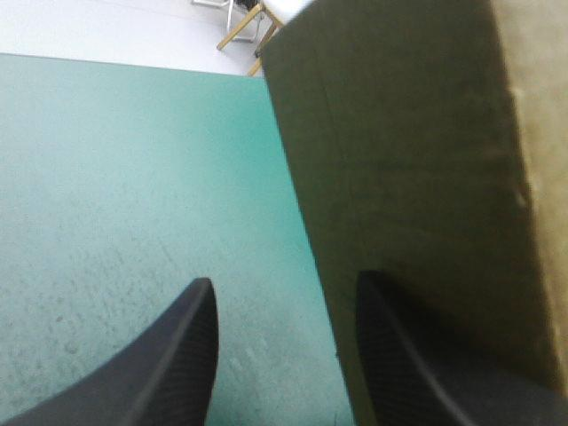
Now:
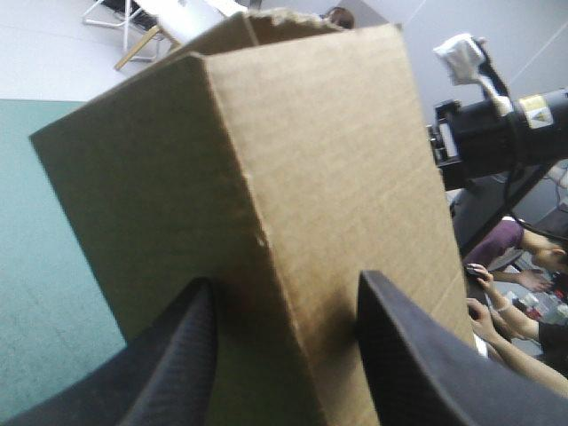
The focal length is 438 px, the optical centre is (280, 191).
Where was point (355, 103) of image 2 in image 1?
out of view
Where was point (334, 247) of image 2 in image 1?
out of view
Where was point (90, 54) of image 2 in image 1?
[197, 33]
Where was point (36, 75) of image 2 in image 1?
[149, 53]
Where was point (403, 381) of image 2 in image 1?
on the gripper
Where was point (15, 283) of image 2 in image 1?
[159, 233]
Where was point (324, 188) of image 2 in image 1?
out of view
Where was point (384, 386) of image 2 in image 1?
on the gripper
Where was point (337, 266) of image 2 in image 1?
out of view
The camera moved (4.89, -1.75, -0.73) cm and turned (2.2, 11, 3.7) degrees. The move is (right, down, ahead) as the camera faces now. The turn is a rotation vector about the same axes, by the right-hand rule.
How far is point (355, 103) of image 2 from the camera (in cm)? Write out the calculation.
Same point in image 1: out of view, so can't triangulate
Depth ≈ 14.0 cm
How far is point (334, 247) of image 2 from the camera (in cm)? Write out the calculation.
Same point in image 1: out of view, so can't triangulate
Depth ≈ 12.0 cm
